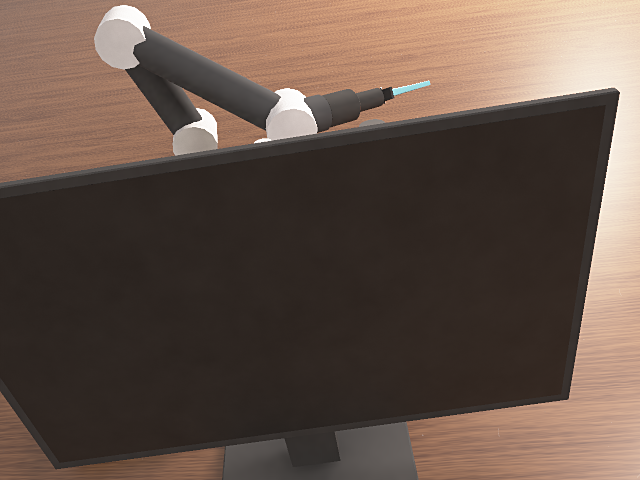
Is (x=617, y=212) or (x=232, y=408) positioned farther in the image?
(x=617, y=212)

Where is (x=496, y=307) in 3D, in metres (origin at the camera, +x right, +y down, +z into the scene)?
(0.158, 0.061, 0.527)

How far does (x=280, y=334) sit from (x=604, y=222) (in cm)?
66.8

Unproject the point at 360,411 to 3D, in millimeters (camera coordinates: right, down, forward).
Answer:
(42, 176, 603)

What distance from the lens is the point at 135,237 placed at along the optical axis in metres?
0.46

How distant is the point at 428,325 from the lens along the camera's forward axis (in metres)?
0.54

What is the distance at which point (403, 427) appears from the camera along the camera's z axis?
69.1cm

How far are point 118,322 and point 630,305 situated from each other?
671 millimetres

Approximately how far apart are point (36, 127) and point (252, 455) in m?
1.33

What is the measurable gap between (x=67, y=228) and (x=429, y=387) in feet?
1.20

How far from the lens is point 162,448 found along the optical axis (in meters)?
0.62

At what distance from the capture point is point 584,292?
1.717 ft

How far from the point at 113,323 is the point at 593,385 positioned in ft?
1.83

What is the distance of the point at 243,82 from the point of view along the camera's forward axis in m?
1.03

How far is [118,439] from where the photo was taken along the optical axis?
0.61 m

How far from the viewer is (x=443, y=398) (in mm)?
598

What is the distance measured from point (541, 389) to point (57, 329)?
18.44 inches

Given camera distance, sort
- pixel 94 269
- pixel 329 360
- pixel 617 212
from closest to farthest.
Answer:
pixel 94 269 < pixel 329 360 < pixel 617 212

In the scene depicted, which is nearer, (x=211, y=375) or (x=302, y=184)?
(x=302, y=184)

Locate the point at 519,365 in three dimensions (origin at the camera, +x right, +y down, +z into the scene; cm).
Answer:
(19.5, 12.3, 57.5)

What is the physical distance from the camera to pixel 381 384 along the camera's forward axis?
58.0 centimetres

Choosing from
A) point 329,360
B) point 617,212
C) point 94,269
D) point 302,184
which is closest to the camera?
point 302,184
